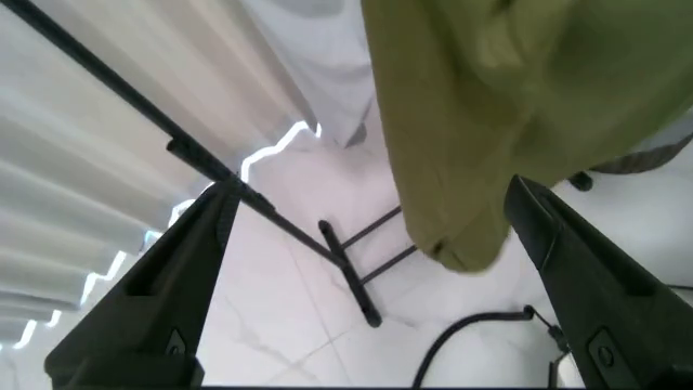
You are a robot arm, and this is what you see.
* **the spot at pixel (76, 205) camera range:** 51.2 inches
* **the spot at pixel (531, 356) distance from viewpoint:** 34.6 inches
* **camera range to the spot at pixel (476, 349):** 36.7 inches
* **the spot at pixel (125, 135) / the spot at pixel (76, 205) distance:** 13.6 inches
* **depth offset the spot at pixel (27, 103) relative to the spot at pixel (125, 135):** -7.7 inches
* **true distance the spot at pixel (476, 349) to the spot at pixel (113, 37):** 53.2 inches
